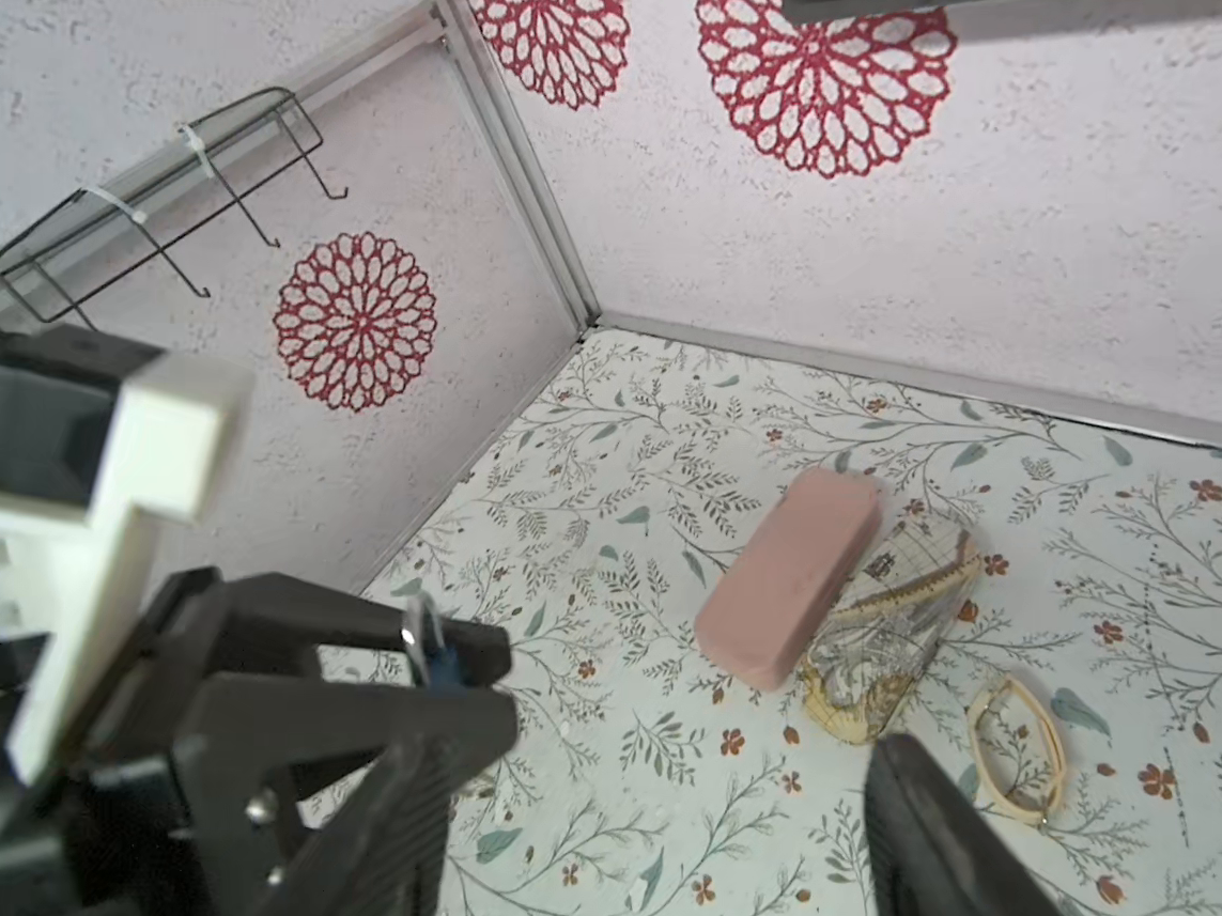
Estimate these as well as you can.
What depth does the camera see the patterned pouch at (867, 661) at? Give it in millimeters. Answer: ~444 millimeters
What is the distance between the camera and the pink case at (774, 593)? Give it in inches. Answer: ~19.9 inches
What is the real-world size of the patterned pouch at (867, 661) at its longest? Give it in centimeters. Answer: ~15.7 centimeters
